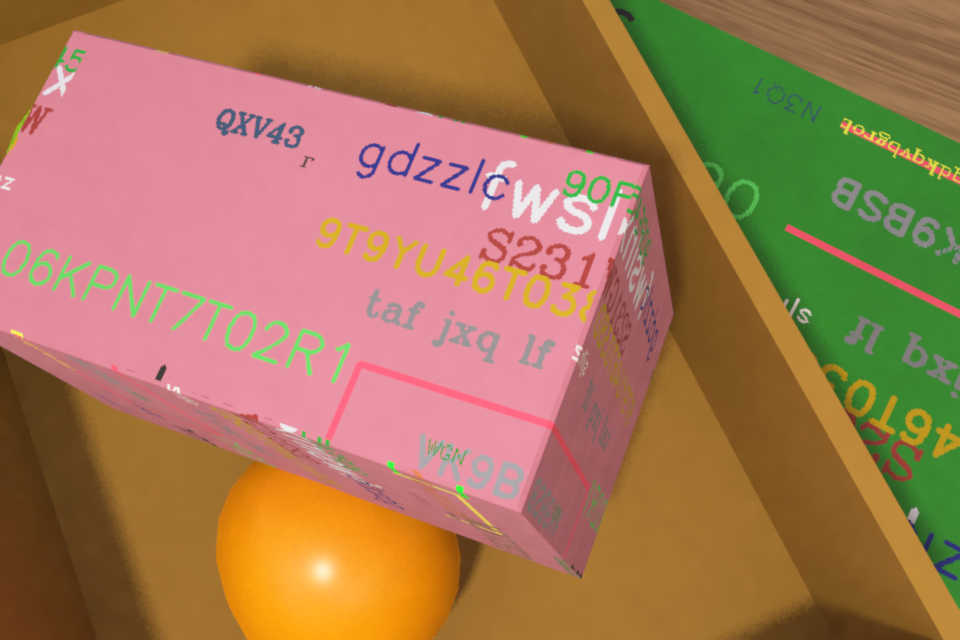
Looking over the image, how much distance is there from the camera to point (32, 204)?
8.80 inches

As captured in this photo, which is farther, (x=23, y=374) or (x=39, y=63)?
(x=39, y=63)

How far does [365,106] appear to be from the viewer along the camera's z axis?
21.5 cm

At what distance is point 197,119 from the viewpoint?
22.2 centimetres

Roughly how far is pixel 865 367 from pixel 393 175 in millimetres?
195

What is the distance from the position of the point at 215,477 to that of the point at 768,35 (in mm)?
232

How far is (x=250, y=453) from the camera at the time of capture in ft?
0.86

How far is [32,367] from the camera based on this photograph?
34.2 centimetres

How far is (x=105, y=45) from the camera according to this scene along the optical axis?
9.21 inches

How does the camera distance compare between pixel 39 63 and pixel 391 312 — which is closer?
pixel 391 312

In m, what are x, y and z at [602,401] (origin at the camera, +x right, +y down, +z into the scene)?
(0.023, 0.016, 0.217)

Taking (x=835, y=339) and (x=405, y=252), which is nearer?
(x=405, y=252)

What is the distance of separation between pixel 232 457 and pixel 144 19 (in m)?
0.16

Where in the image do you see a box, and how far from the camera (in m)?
(339, 288), 0.202 m

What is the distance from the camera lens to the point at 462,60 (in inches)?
14.83

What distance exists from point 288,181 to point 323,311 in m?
0.03

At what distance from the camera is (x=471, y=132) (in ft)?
0.68

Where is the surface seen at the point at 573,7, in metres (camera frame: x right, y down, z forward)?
(0.025, -0.085, 0.309)
